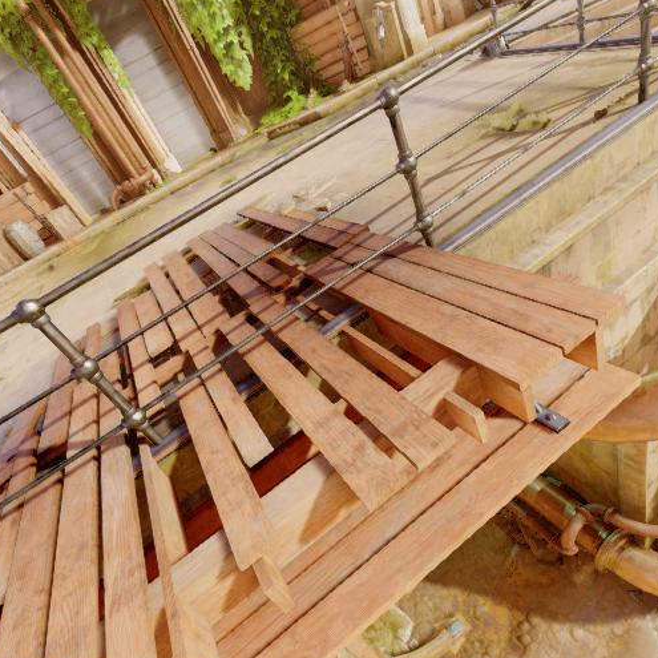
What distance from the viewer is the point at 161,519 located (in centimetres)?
181

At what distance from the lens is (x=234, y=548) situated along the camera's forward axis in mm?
1493

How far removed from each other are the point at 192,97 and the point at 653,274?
11.5 meters

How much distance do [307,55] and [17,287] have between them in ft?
29.2

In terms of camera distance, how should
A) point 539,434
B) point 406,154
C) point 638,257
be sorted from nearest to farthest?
1. point 539,434
2. point 406,154
3. point 638,257

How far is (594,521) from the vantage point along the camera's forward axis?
5965mm

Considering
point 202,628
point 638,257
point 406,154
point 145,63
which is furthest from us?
point 145,63

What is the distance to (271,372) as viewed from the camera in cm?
229

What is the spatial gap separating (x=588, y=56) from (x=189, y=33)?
930cm

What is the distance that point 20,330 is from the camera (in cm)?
599

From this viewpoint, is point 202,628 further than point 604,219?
No

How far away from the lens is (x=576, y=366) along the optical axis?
2.48m

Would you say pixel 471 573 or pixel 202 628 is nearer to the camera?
pixel 202 628

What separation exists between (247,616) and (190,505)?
639mm

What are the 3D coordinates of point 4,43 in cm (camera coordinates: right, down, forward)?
(-717, -628, 969)

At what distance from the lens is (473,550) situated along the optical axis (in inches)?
291

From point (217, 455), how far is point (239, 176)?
753 centimetres

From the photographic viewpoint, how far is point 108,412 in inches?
106

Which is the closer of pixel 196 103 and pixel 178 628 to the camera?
pixel 178 628

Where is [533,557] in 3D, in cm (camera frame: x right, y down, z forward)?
(331, 372, 673)

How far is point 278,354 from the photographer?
241cm

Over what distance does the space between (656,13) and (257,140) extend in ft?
25.6

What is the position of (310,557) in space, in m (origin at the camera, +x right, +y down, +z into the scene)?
(-0.10, 1.20, 2.17)
